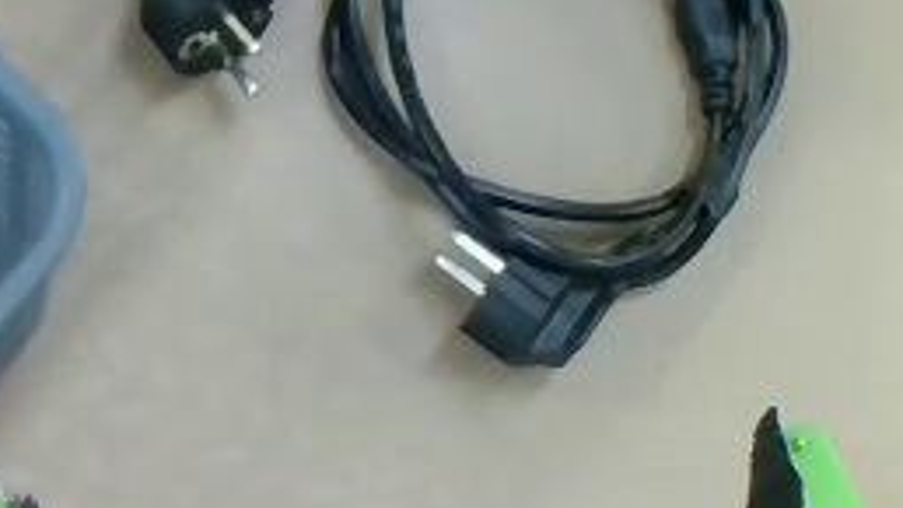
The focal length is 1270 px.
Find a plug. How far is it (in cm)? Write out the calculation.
Pixel: (530, 317)
Edges: (494, 350), (528, 266)
Apparent size = sqrt((528 - 494)^2 + (350 - 266)^2) = 91 px
True size: about 2.7 cm
Depth = focal length * true size / apparent size = 1270 * 2.7 / 91 = 37.7 cm
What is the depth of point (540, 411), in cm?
39.8
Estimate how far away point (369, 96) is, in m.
0.400
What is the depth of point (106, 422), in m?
0.364
